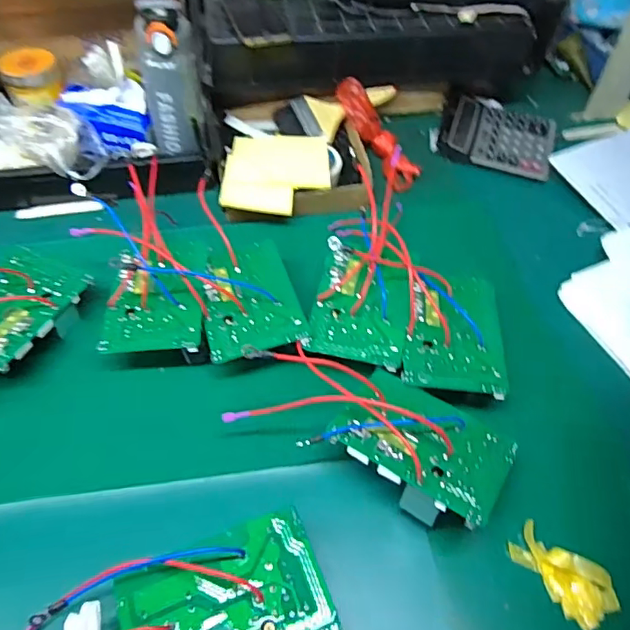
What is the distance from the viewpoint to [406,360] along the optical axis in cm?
57.3

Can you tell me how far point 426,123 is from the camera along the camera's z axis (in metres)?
0.95

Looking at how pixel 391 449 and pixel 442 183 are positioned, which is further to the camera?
pixel 442 183

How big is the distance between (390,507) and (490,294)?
0.28m

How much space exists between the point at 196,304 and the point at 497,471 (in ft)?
1.18

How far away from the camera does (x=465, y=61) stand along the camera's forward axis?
0.89m

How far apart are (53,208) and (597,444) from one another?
0.77m

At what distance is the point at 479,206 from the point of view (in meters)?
0.79

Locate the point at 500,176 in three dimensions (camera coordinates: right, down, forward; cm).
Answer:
(30.2, -22.5, 86.2)

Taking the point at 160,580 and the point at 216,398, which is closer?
the point at 160,580

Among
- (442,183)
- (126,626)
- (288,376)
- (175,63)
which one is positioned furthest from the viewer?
(442,183)

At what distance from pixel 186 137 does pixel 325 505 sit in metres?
0.53

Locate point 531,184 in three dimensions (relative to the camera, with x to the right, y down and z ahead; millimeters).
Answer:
(349, -210, 851)

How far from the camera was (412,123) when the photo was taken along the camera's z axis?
95.2 cm

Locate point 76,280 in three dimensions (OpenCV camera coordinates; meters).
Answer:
(-0.286, -0.042, 0.636)

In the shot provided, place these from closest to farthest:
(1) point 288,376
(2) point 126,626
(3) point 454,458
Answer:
(2) point 126,626
(3) point 454,458
(1) point 288,376

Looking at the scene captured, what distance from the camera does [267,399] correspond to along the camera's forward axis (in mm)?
587

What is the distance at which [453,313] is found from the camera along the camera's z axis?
606 mm

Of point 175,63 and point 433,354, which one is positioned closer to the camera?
point 433,354

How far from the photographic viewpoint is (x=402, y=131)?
93.7cm

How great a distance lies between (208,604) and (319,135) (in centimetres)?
68.6

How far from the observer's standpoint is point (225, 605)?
0.42m

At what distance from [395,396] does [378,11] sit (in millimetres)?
662
